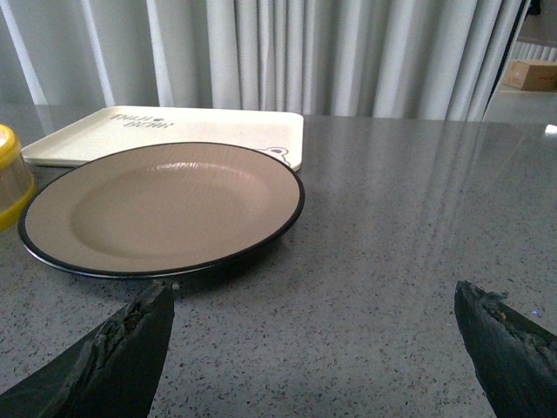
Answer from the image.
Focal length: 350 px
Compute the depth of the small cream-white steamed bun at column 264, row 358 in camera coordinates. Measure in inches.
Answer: no small cream-white steamed bun visible
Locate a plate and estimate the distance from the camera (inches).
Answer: column 165, row 204, 13.1 inches
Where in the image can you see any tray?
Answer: column 217, row 134
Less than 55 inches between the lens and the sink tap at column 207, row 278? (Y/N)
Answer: can't see any sink tap
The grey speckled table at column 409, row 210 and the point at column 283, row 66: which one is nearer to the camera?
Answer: the grey speckled table at column 409, row 210
